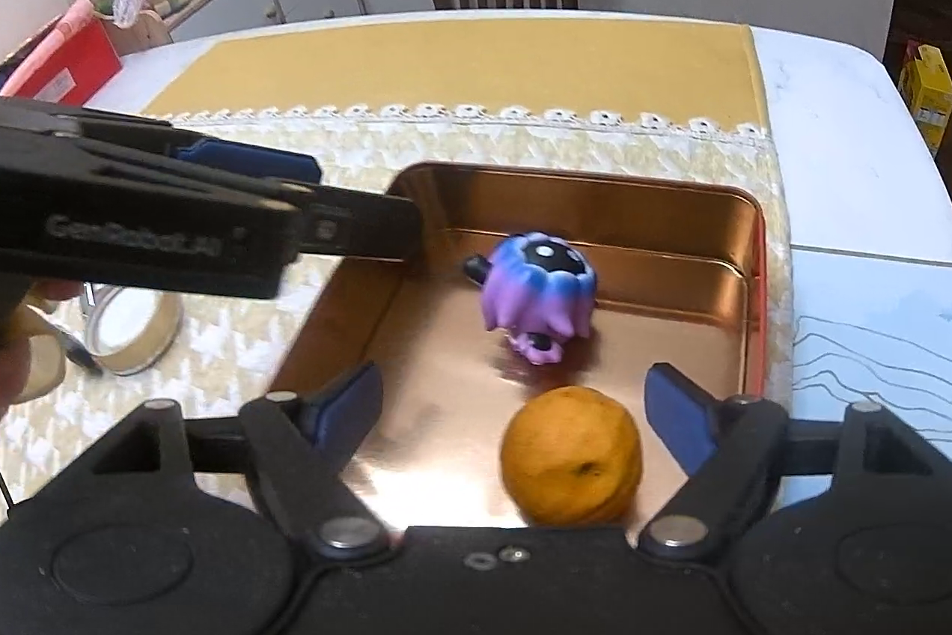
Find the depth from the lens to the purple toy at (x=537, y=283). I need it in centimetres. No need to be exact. Maybe 23 cm.
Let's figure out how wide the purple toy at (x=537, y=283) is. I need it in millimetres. Something like 53 mm.
